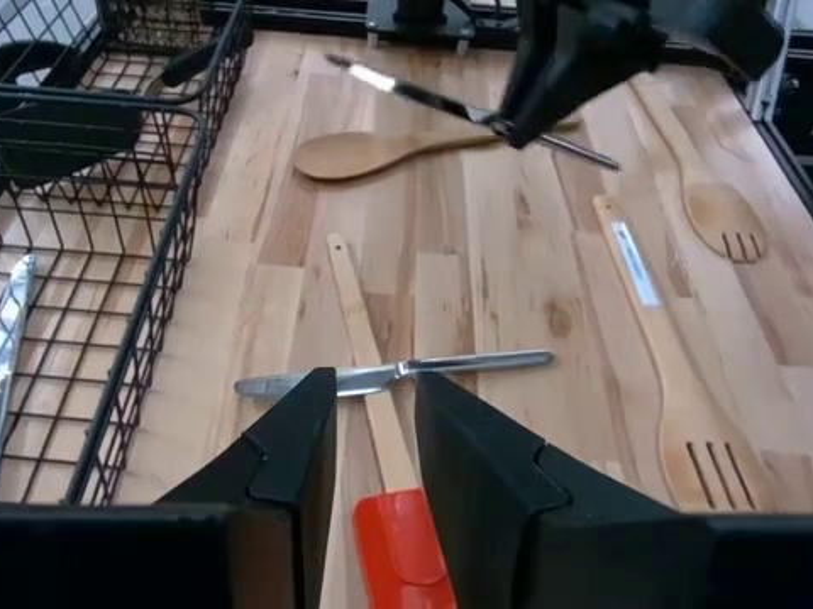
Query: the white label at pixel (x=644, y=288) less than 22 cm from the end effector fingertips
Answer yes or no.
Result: no
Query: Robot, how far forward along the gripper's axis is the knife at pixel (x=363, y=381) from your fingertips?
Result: 9.3 in from the fingertips.
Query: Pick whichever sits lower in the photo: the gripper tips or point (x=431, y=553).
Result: In the photo, point (x=431, y=553) appears lower than the gripper tips.
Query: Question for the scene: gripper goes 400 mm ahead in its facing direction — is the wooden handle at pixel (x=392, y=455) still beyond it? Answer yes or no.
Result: no
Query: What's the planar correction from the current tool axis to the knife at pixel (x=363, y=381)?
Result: It's 0.4 in right and 4.6 in down in the gripper's frame.
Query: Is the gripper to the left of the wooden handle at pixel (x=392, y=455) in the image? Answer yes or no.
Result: yes
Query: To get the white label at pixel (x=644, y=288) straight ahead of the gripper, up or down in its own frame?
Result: The gripper should go down.
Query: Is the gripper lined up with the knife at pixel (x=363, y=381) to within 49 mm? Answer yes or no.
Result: no
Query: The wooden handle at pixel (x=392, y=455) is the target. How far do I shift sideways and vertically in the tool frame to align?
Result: Shift 1.1 in right and 5.8 in down.
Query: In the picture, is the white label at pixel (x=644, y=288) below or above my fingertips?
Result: The white label at pixel (x=644, y=288) appears above the fingertips in the picture.
